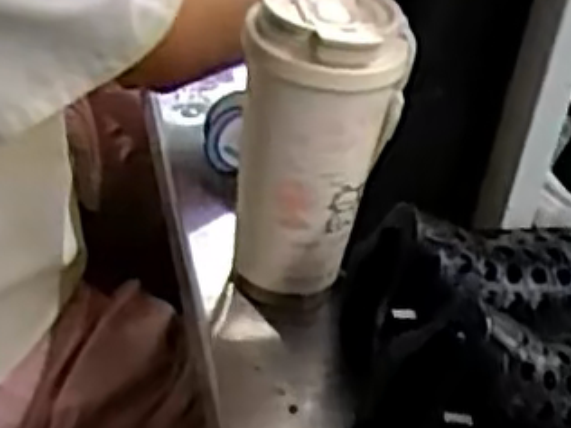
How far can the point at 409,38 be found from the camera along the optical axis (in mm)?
588

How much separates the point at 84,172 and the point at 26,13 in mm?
374

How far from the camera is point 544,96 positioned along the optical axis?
59.9 cm

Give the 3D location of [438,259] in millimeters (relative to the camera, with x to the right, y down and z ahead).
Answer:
(78, 23, 552)

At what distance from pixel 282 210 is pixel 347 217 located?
40 millimetres

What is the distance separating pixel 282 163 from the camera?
0.597 metres

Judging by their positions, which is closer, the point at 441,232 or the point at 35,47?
the point at 441,232

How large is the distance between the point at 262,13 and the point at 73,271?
0.379m

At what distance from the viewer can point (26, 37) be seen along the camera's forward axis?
712 mm

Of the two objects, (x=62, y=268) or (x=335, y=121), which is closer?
(x=335, y=121)

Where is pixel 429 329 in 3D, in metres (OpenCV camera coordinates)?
(0.065, 0.053, 0.491)

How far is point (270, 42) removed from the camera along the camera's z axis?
563mm

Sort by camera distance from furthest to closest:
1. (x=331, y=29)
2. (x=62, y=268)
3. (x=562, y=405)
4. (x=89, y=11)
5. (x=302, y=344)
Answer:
(x=62, y=268) → (x=89, y=11) → (x=302, y=344) → (x=331, y=29) → (x=562, y=405)

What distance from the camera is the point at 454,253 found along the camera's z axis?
1.818 feet

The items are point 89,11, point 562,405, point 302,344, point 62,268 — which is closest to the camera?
point 562,405

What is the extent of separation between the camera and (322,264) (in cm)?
64.6

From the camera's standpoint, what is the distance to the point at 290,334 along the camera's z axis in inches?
25.25

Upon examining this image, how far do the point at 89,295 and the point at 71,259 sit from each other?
2.46 inches

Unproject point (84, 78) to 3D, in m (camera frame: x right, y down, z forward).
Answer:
(-0.132, -0.089, 0.733)

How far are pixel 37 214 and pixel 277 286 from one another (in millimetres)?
245

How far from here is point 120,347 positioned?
838mm

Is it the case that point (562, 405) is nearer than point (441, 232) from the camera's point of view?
Yes

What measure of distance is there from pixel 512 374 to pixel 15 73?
0.402m
